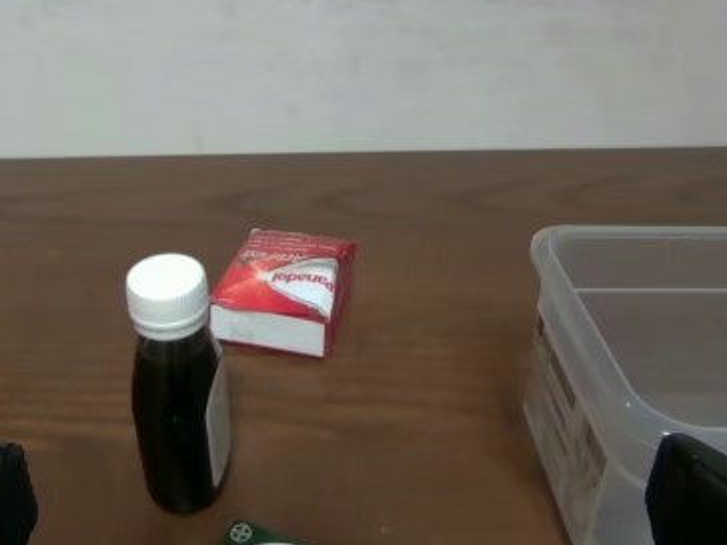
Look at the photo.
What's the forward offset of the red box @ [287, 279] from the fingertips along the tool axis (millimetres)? I'd say 258 mm.
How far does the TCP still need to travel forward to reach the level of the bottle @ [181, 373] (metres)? 0.13 m from the fingertips.
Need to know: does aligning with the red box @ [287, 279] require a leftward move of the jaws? Yes
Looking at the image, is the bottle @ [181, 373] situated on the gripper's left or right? Should be left.
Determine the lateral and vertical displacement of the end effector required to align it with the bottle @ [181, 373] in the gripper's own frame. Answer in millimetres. Shift 55 mm left and 83 mm down.
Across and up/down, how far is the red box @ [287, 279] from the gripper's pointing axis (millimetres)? It's 23 mm left and 113 mm down.
